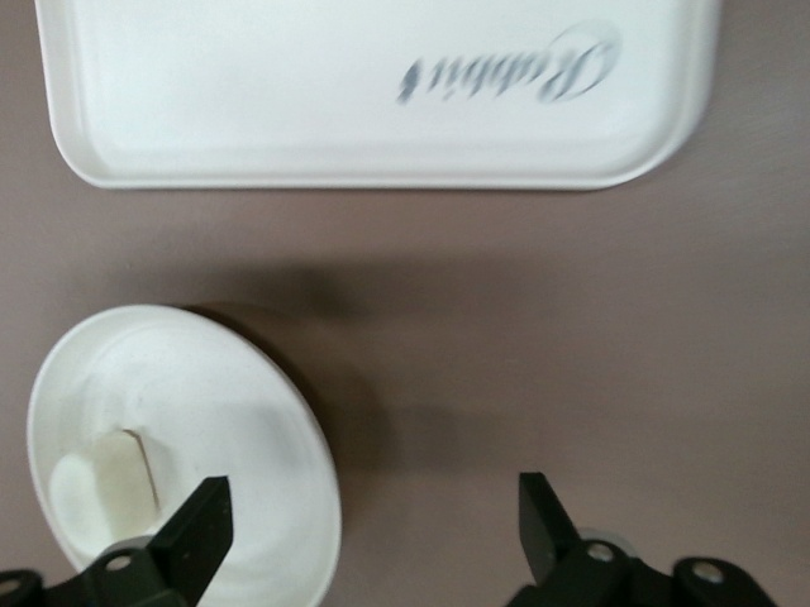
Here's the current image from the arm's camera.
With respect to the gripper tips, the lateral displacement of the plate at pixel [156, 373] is 12.5 cm left.
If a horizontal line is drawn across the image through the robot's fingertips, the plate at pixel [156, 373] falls above it.
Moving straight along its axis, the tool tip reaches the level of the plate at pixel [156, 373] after 10.4 cm.
